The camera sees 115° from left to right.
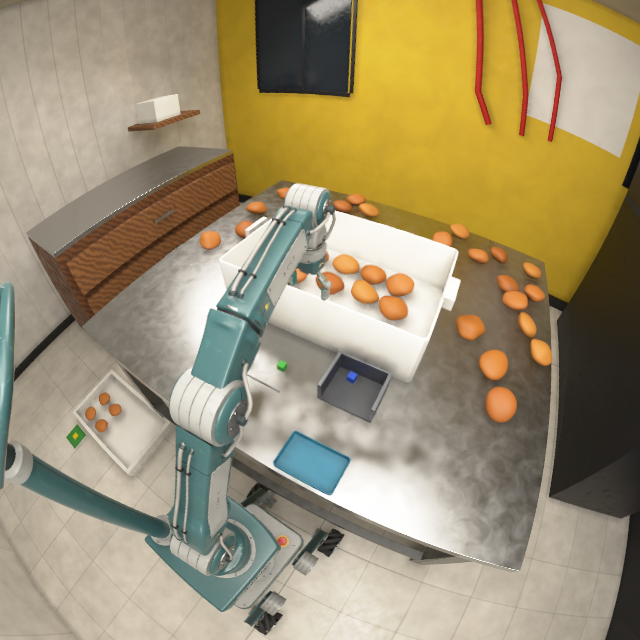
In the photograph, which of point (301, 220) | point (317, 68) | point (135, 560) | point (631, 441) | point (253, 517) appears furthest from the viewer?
point (317, 68)

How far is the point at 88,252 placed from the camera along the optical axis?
1.491m

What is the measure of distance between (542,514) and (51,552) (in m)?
2.903

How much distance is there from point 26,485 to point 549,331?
167.0cm

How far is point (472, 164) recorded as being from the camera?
216.8 centimetres

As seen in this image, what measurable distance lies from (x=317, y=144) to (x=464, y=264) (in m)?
2.046

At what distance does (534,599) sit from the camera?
3.118 ft

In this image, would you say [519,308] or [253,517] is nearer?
[253,517]

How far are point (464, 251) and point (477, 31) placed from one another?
1.718 m

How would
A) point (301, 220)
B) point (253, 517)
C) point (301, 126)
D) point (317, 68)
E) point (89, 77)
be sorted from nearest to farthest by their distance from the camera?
1. point (301, 220)
2. point (253, 517)
3. point (89, 77)
4. point (317, 68)
5. point (301, 126)

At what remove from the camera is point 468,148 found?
6.877 feet

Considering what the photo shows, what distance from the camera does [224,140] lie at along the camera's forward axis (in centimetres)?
314.4

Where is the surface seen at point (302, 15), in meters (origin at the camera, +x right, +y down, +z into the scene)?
(-0.149, -2.600, 1.829)

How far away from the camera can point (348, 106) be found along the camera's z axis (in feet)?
7.647

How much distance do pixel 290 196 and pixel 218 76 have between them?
131.24 inches

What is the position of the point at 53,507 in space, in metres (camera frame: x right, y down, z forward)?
(-1.636, 1.151, 1.218)

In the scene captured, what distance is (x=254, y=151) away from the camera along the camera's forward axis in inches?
122.30

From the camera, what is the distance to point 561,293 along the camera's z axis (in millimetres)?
2400

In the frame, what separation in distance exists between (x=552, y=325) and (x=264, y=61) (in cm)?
362.4

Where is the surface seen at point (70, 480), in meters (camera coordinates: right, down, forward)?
(-0.390, 0.251, 0.345)

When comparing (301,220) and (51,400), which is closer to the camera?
(301,220)

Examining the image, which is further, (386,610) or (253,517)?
(386,610)

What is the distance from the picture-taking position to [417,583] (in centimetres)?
113.4
